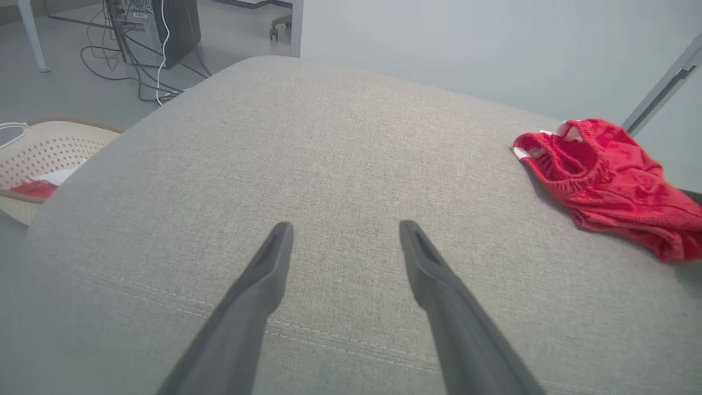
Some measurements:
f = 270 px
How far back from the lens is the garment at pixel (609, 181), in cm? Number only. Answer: 24.1
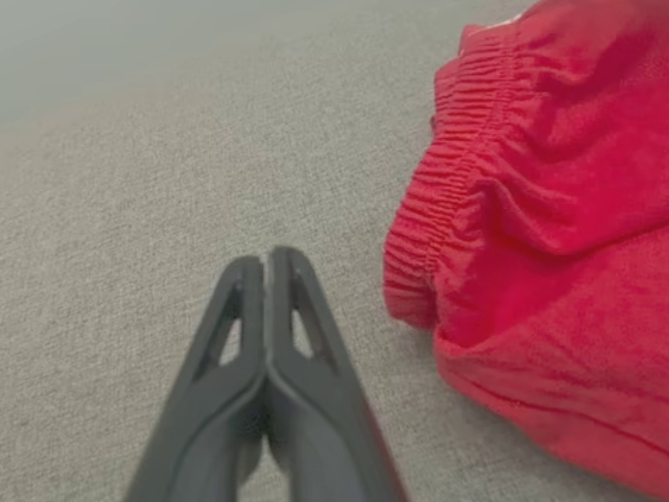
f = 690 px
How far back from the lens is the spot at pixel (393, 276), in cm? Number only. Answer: 19.8
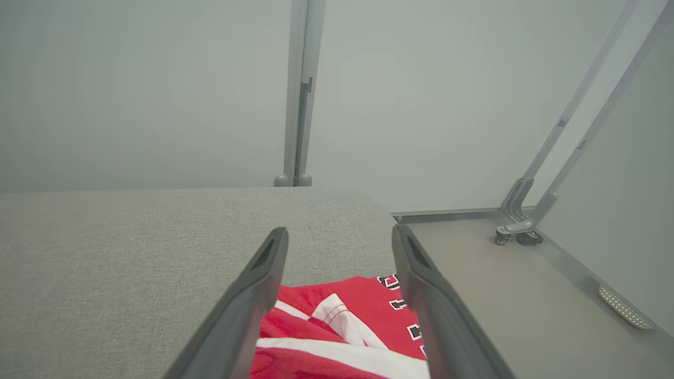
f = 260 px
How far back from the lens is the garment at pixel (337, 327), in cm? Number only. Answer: 20.8
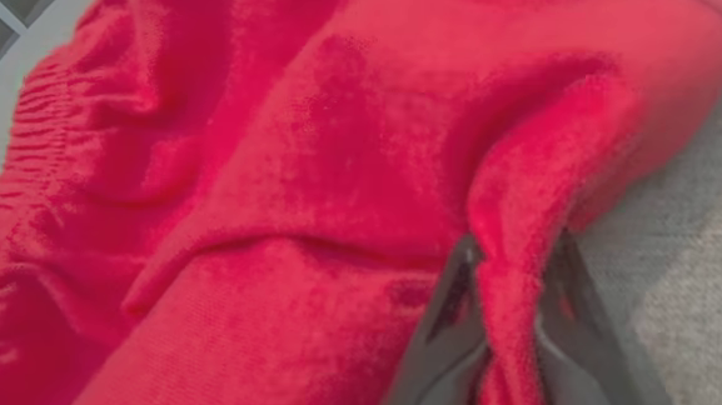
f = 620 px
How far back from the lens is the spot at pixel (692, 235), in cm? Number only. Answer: 10.7
